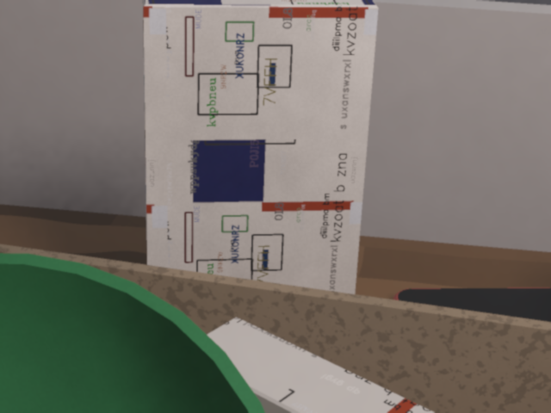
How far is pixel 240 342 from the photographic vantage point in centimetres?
35.2

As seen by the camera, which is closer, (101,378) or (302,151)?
(101,378)

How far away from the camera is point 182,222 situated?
41.9 centimetres

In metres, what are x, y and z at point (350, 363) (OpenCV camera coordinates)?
(0.028, 0.058, 0.398)

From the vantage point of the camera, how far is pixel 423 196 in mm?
705

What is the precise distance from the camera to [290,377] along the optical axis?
0.34 m

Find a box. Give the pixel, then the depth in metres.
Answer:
(257,137), 0.407 metres

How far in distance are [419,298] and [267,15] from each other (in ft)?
0.62

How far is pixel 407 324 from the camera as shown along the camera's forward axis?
1.266 ft

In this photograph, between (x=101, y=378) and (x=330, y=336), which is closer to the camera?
(x=101, y=378)

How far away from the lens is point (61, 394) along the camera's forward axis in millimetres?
261

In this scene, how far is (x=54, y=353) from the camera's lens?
25.9 centimetres

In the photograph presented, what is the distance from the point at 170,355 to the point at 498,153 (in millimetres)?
481

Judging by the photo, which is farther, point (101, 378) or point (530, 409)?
point (530, 409)

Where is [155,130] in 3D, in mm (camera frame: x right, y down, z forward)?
(-44, -28, 401)

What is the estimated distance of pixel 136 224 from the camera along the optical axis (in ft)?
1.96

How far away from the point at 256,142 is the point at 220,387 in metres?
0.19

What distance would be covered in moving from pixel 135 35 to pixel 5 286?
0.44 m
